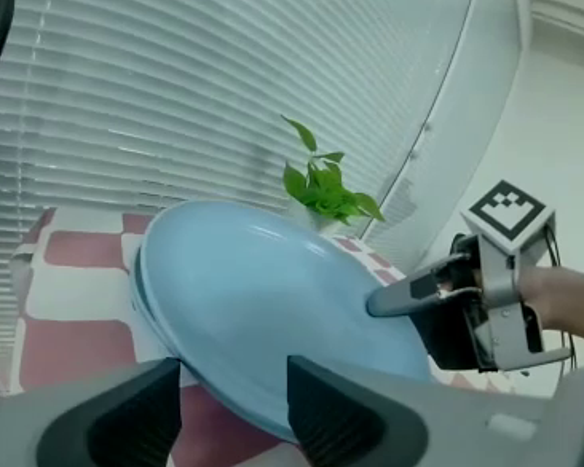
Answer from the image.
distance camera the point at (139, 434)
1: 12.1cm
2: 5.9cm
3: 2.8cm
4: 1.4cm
2
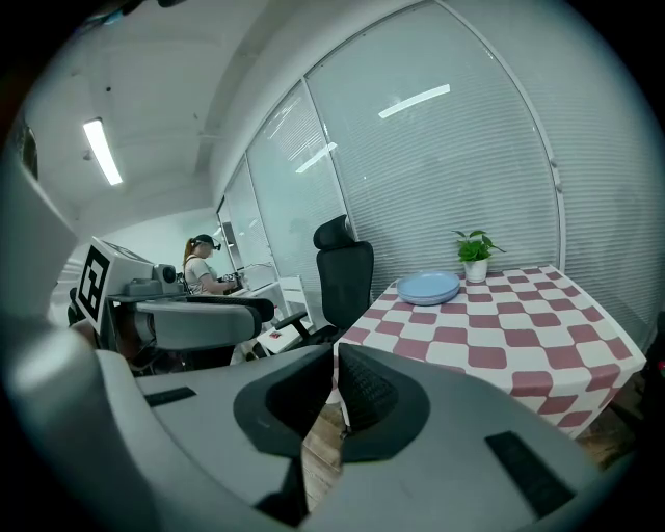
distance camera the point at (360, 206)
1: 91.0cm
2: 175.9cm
1
